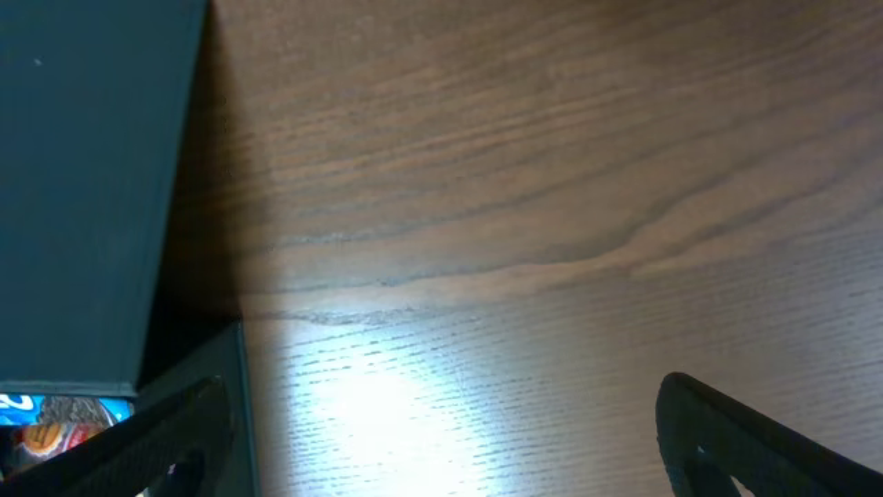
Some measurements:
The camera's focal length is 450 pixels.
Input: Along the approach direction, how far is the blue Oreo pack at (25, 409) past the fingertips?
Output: 8.8 cm along the approach axis.
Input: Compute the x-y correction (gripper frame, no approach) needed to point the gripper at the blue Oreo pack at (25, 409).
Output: Move 19.8 cm to the left and 8.8 cm down.
